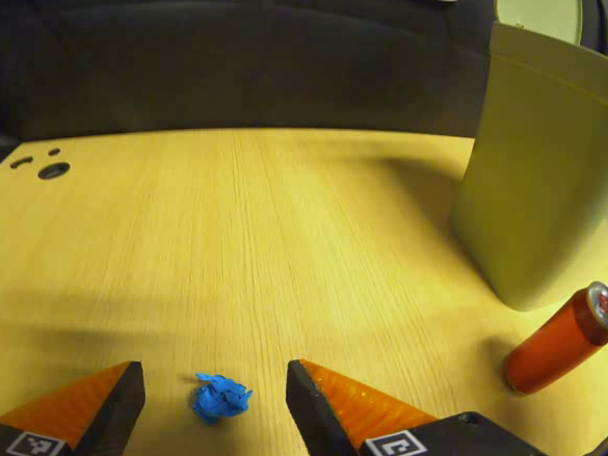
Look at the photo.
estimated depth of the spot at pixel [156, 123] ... 48.4 centimetres.
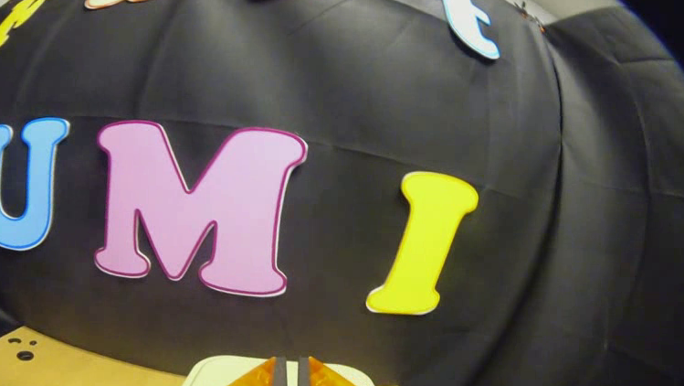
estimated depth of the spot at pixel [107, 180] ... 36.6 centimetres.
